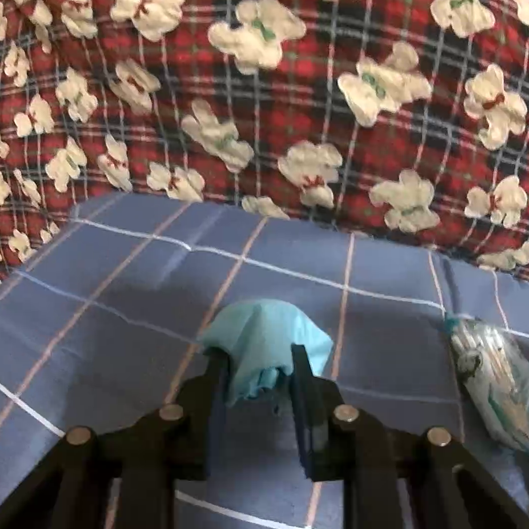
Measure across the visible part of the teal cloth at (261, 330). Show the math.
Physical size ≈ 3.2 cm
Opposite edges: (251, 300), (278, 378)
Size in the image = sqrt((278 - 251)^2 + (378 - 300)^2) = 83 px
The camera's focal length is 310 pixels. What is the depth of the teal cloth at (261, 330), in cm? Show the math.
Distance = focal length * physical size / size in the image = 310 * 3.2 / 83 = 12.0 cm
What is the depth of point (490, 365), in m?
0.159
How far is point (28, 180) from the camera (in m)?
0.366
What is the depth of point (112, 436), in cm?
7.3
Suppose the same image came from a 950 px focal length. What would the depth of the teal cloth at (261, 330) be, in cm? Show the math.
Distance = focal length * physical size / size in the image = 950 * 3.2 / 83 = 36.6 cm
